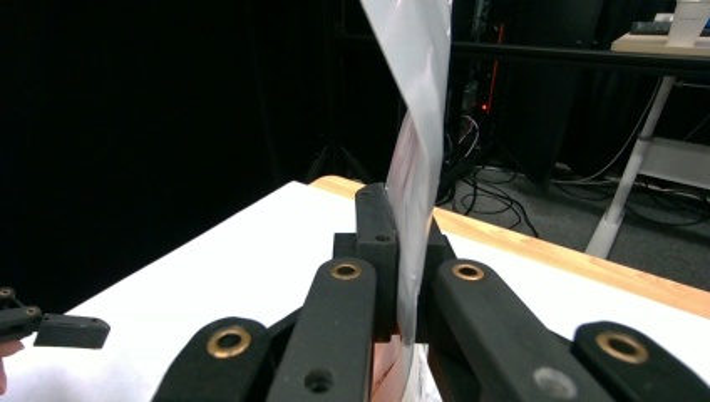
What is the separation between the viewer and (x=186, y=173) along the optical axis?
1.008 metres

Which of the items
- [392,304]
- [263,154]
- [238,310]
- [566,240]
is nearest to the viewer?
[392,304]

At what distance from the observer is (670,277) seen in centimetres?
126.5

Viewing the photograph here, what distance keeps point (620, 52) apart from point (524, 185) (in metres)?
1.089

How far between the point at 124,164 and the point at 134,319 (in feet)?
2.110

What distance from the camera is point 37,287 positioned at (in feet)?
2.503

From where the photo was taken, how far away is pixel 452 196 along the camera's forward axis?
177.8 centimetres

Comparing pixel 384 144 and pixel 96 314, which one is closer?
pixel 96 314

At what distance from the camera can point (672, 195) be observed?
1662mm

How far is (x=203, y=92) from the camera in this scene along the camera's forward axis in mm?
996

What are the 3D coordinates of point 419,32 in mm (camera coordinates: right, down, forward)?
(12, -31, 67)

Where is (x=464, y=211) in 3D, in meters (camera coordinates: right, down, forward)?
(0.511, 0.045, 1.668)

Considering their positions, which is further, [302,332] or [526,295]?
[526,295]

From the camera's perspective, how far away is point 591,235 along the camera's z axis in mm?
1474

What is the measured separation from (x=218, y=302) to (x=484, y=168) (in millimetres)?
1876

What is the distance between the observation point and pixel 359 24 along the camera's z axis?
1358 mm

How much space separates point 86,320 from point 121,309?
119mm
